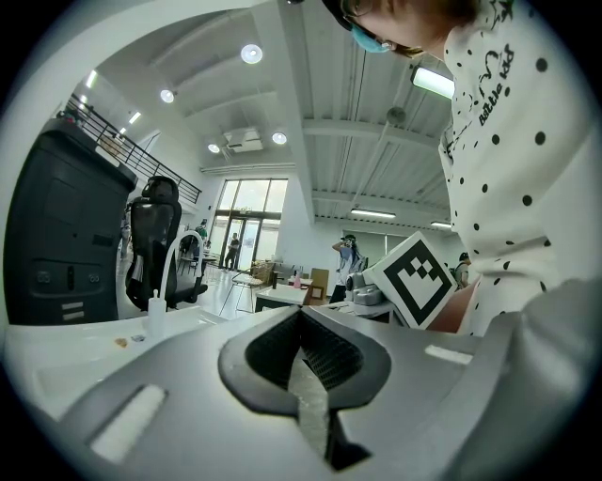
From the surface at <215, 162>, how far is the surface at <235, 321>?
About 24.5 ft
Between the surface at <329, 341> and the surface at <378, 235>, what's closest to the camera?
The surface at <329, 341>
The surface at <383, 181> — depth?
About 8.3 ft
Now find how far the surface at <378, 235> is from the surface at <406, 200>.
About 6.1 ft
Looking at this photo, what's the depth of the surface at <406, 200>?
About 9.9 ft
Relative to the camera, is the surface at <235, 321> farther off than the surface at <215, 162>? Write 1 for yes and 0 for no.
0
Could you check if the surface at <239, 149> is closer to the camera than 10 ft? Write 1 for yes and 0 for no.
0
